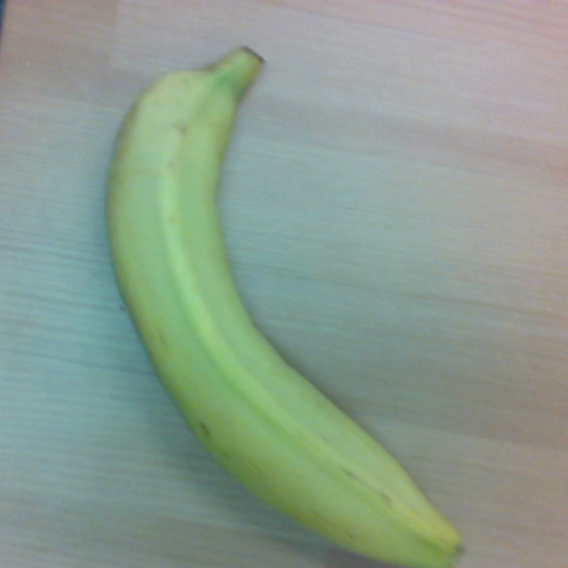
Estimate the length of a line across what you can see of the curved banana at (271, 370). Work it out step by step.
Actual span ≈ 15.3 cm
Edge pixels: (153, 84), (345, 548)
Span in pixels = √((345 − 153)² + (548 − 84)²) = 502 px
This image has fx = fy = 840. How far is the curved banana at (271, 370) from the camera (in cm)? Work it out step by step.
Depth = focal length × actual span ÷ span in pixels = 840 × 15.3 ÷ 502 = 25.6 cm
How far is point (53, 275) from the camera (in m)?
0.28
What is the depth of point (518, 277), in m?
0.28
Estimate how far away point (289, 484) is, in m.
0.24
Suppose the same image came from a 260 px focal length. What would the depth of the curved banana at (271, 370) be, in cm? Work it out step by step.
Depth = focal length × actual span ÷ span in pixels = 260 × 15.3 ÷ 502 = 7.9 cm
